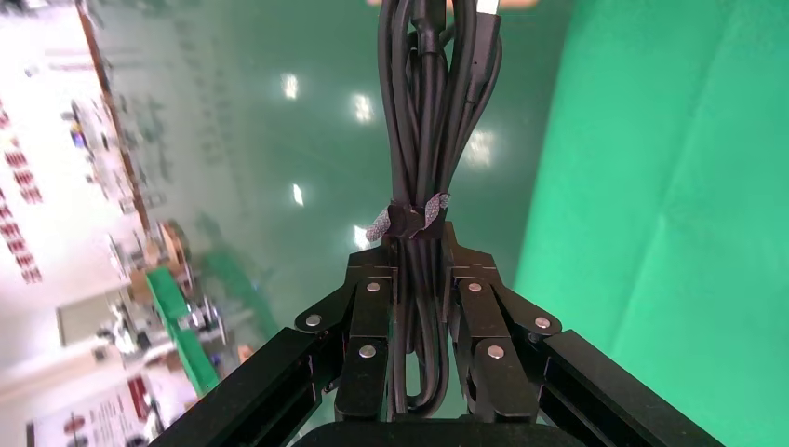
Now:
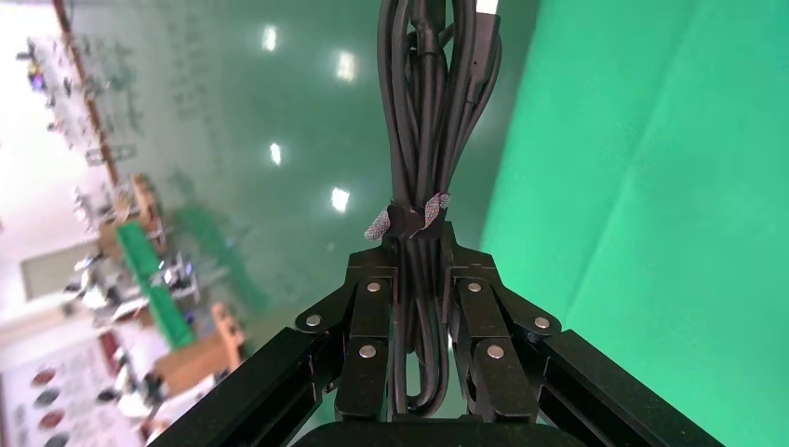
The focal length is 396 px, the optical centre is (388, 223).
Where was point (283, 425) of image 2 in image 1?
on the gripper
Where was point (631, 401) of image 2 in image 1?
on the gripper
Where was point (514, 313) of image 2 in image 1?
on the gripper
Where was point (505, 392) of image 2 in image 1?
on the gripper
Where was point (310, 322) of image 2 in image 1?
on the gripper
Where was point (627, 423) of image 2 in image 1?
on the gripper
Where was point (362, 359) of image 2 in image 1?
on the gripper
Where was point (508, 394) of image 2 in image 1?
on the gripper
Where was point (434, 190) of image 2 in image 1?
on the gripper
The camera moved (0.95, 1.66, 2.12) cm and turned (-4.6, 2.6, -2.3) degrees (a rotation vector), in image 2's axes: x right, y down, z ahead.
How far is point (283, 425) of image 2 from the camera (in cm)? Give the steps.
Same point in image 1: it moves with the camera, so can't triangulate
Depth by eye ~ 9.1 cm
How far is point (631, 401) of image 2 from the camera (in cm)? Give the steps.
Same point in image 1: it moves with the camera, so can't triangulate
Depth by eye ~ 8.1 cm
